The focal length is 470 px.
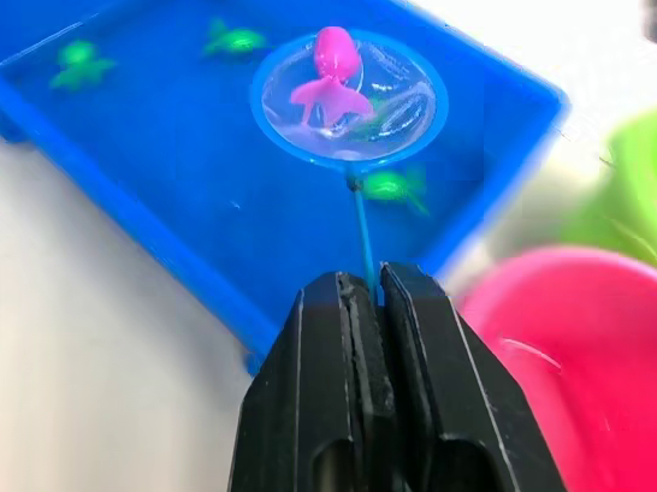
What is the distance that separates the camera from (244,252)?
23.2 cm

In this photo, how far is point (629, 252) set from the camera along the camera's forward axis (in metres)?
0.19

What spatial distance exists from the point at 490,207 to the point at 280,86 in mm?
101

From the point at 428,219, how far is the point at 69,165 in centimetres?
16.7

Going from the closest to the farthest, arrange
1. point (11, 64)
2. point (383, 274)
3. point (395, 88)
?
point (383, 274) → point (395, 88) → point (11, 64)

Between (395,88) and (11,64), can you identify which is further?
(11,64)

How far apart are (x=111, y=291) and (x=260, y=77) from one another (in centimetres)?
12.4

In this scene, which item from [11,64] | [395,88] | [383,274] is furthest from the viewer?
[11,64]

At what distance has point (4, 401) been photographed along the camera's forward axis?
7.99 inches

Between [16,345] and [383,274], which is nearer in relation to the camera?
[383,274]

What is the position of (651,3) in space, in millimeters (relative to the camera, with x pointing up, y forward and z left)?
(227, 427, -302)

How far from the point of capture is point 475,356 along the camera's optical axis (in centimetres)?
6.5

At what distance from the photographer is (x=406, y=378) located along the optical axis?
6.5cm

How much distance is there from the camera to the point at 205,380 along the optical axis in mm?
210

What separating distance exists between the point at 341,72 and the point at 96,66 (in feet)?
0.57

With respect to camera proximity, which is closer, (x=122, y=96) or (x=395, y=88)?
(x=395, y=88)

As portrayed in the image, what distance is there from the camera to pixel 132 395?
0.21 m

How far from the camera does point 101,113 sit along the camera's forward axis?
0.861 ft

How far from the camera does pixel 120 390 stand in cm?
20.7

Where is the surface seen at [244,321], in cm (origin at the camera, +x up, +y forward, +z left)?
(-2.5, 15.6, 2.8)

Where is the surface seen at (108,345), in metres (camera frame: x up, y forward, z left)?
(-0.046, 0.215, 0.100)
